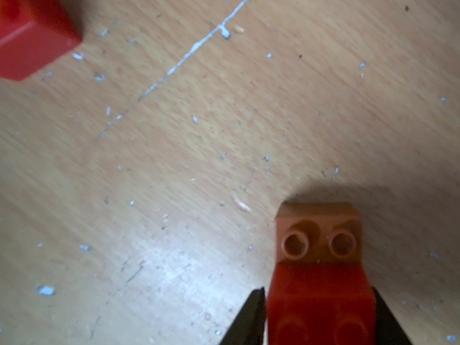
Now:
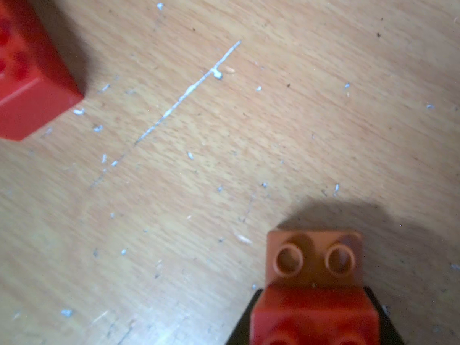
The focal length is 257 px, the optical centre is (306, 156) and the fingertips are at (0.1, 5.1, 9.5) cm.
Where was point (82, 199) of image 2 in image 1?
[89, 149]
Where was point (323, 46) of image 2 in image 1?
[343, 14]
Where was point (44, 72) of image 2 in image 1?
[37, 14]
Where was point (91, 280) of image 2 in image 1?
[103, 224]
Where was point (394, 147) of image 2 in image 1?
[400, 138]
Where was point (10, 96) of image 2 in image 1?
[5, 39]
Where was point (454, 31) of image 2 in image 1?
out of view
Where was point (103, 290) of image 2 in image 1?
[115, 234]
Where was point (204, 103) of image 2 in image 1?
[210, 65]
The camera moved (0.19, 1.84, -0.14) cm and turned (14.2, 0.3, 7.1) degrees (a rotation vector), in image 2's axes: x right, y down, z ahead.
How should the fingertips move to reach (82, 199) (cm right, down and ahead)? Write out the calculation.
In image 1: (89, 149)
Lens distortion: small, but non-square pixels can throw off triangulation
Estimated depth: about 10.4 cm
Right of the camera = (x - centre x) * depth / focal length = (82 - 306) * 10.4 / 257 = -9.1 cm
Down from the camera = (y - centre y) * depth / focal length = (199 - 156) * 10.4 / 257 = 1.7 cm
Offset = (right, down, depth) - fingertips = (-9.1, 1.7, 10.4) - (0.1, 5.1, 9.5) = (-9.2, -3.4, 0.9) cm
If I closed now, would that point be between the fingertips? no
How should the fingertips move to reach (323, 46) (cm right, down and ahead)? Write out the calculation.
In image 1: (343, 14)
Lens distortion: small
Without the rotation = (343, 14) rotated by (-14.2, -0.3, -7.1) degrees = (326, 85)
Parallax in y = 85 - 46 = 39 px
Pixels from centre = 85 - 156 = -71 px
Depth = (focal length * move down - pixels from centre * move ahead) / parallax = (257 * 1.84 - (-71) * (-0.14)) / 39 = (472.88 - 9.94) / 39 = 462.94 / 39 = 11.9 cm
Right of the camera: about 0.8 cm
Down from the camera: about -4.7 cm
Offset = (right, down, depth) - fingertips = (0.8, -4.7, 11.9) - (0.1, 5.1, 9.5) = (0.7, -9.8, 2.4) cm
If I closed now, would that point be between the fingertips? no
